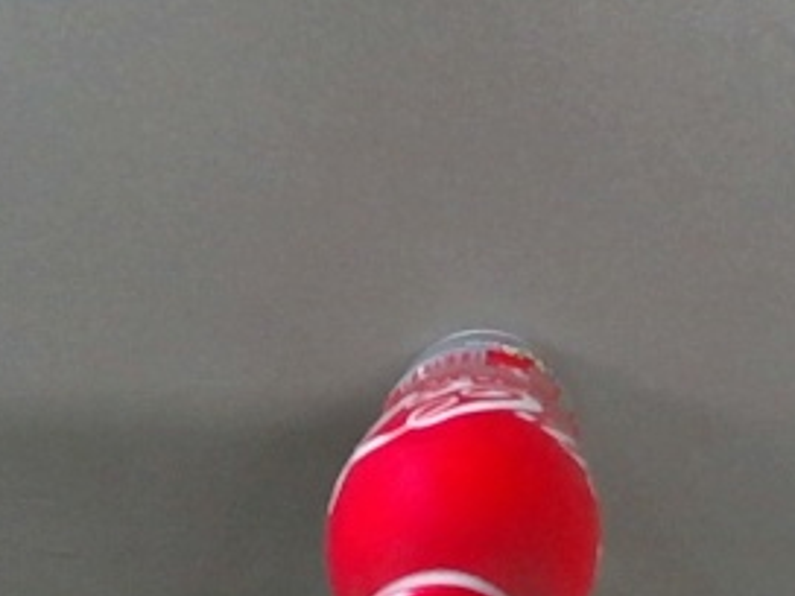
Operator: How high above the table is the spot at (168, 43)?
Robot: 0.0 inches
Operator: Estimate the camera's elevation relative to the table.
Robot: 12.5 inches
